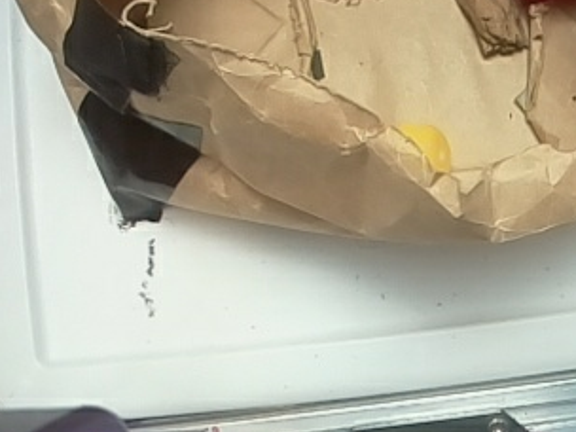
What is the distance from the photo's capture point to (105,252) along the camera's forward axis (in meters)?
0.30

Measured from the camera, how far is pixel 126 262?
0.30m

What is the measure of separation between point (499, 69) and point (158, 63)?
6.60 inches

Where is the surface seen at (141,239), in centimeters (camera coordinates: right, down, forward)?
(-6.8, 1.1, 29.7)

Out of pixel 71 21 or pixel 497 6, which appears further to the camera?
pixel 497 6

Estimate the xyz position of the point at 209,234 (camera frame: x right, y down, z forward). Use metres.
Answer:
(-0.036, 0.008, 0.293)

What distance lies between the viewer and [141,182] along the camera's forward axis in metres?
0.27

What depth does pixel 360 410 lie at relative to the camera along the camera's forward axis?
27.5 centimetres

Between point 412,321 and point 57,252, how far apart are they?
16.7 centimetres

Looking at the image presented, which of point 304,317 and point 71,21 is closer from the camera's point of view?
point 71,21

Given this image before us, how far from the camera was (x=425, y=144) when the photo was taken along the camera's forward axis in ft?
0.92

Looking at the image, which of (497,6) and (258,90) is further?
(497,6)

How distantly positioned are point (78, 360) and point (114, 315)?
27 mm

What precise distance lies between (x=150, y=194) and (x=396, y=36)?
0.13 m

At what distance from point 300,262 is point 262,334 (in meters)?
0.04

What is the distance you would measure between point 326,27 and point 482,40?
7.3 centimetres

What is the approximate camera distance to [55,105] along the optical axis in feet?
1.01

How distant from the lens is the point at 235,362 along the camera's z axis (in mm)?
286

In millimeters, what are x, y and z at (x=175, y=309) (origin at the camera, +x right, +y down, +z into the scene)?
(-52, 43, 292)

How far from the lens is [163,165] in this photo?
0.829 feet

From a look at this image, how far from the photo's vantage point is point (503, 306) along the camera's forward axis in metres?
0.27
